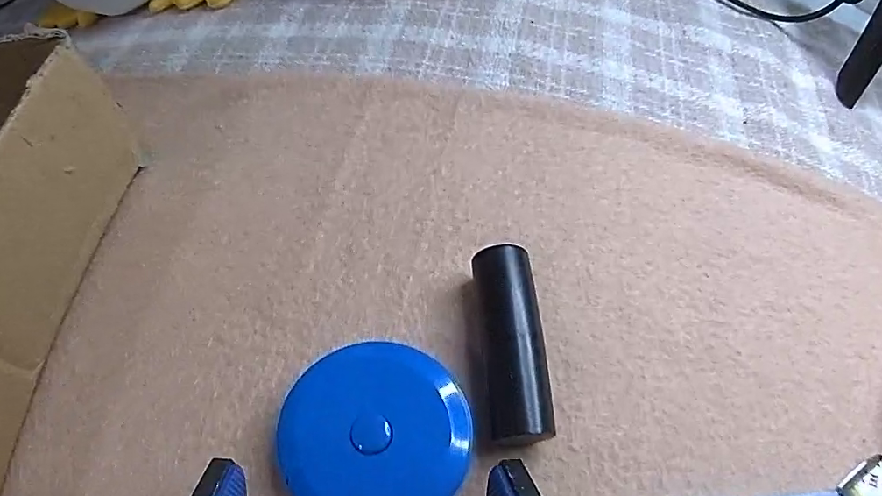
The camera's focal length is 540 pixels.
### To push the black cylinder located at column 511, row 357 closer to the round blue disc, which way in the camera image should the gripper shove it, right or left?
left

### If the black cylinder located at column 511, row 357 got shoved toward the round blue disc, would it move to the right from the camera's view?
no

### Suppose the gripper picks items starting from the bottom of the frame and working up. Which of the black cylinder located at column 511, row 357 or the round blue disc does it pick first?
the round blue disc

